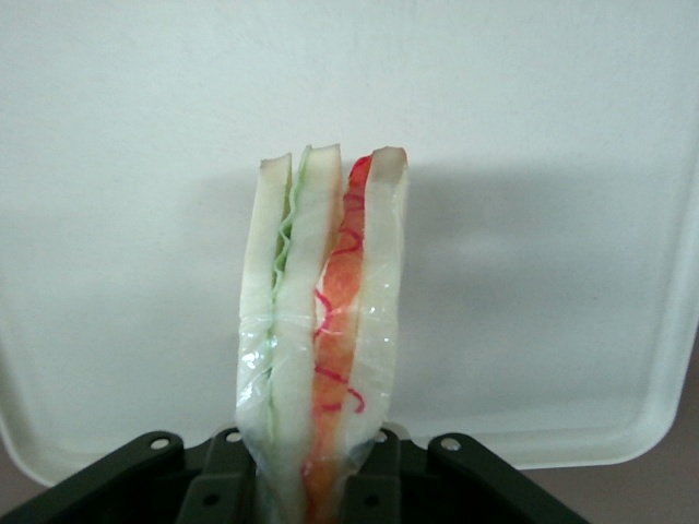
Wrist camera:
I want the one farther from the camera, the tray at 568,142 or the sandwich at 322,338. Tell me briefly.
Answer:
Looks like the tray.
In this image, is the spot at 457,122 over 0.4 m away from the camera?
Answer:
Nope
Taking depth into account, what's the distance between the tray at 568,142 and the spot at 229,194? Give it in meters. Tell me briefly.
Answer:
Straight line: 0.164 m.
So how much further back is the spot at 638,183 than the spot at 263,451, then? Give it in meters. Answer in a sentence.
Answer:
It's 0.102 m deeper.
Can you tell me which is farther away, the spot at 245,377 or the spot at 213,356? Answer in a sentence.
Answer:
That would be the spot at 213,356.
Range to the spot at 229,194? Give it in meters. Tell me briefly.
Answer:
Close to 0.206 m.
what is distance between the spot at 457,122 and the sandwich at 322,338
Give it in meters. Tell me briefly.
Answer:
Close to 0.133 m.
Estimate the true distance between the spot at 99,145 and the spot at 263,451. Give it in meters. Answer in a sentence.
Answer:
My estimate is 0.169 m.
